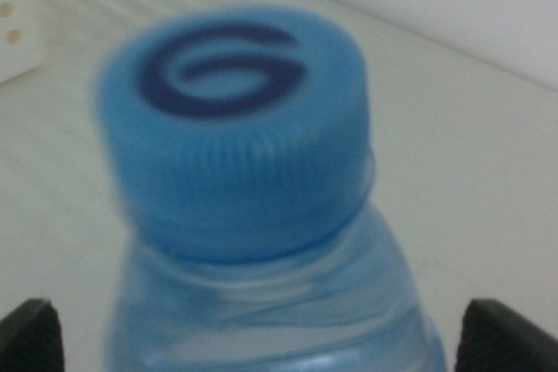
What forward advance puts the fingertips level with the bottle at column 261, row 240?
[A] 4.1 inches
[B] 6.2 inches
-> B
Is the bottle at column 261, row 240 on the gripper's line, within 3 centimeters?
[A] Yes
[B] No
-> B
